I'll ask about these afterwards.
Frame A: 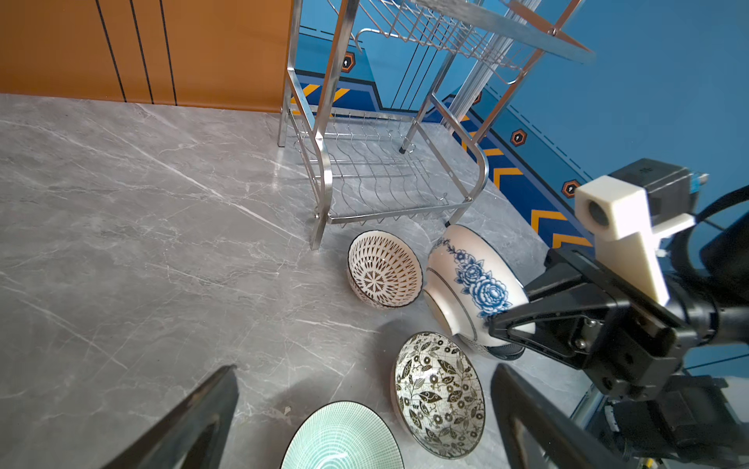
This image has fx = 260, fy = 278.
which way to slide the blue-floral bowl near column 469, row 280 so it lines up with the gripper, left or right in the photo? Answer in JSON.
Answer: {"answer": "left"}
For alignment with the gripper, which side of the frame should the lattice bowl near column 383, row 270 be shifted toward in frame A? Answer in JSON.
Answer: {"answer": "left"}
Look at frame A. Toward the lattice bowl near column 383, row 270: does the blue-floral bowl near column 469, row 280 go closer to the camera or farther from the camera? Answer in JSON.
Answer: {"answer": "farther"}
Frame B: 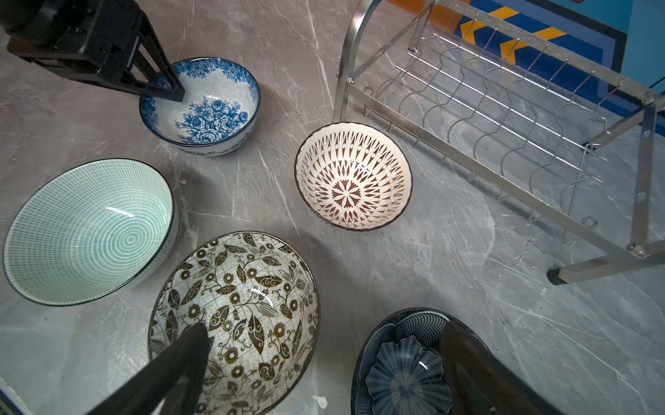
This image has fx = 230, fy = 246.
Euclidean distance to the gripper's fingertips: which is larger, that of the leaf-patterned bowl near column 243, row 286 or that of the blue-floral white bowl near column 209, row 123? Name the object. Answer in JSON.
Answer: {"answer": "blue-floral white bowl"}
